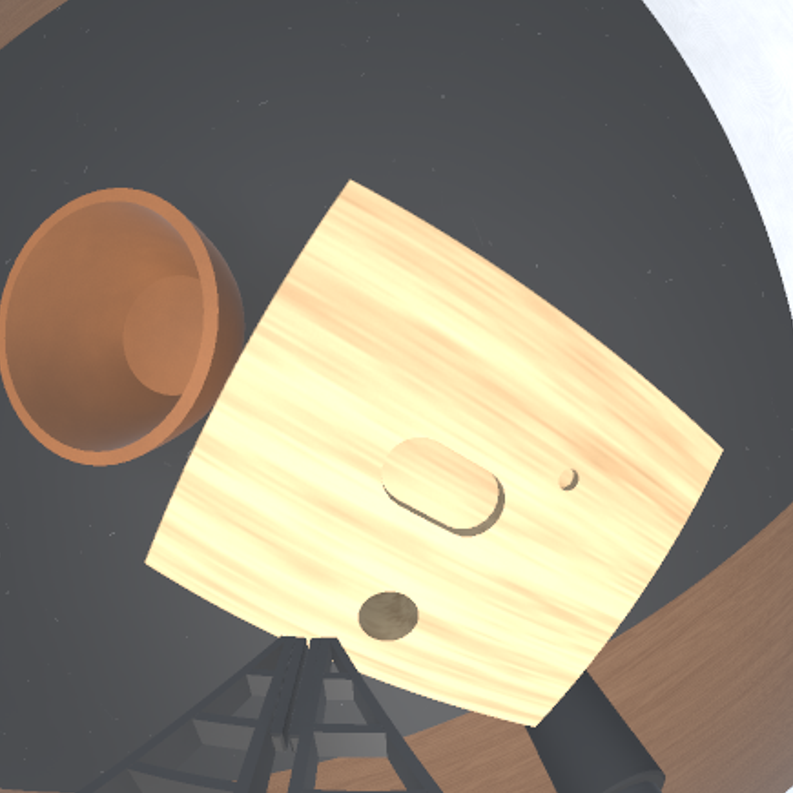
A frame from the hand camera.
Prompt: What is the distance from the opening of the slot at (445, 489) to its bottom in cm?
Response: 0.7 cm

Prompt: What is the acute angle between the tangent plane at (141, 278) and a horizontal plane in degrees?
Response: 66°

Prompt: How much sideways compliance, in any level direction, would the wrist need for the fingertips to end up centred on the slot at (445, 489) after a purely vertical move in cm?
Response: 4.4 cm

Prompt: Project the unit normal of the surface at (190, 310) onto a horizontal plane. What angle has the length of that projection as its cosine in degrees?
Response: 90°

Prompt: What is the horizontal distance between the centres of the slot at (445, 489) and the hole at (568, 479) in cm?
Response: 4.1 cm

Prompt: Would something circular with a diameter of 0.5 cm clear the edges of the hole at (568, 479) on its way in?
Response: Yes

